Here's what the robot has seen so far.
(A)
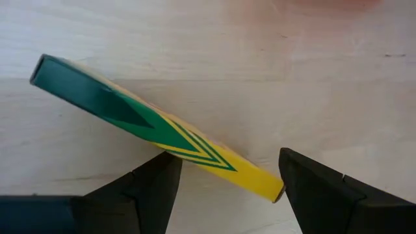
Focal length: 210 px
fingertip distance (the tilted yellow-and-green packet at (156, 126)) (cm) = 4.8
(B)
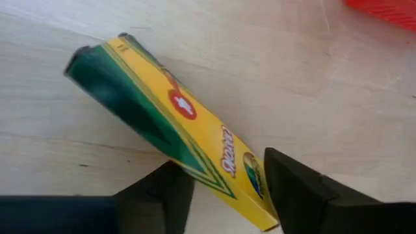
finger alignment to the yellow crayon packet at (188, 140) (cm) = 1.7 left / 2.4 up
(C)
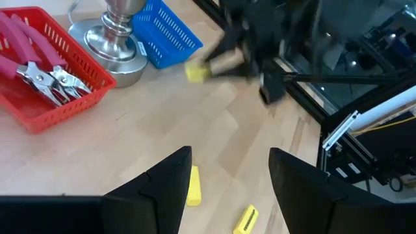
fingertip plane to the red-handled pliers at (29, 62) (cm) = 16.0
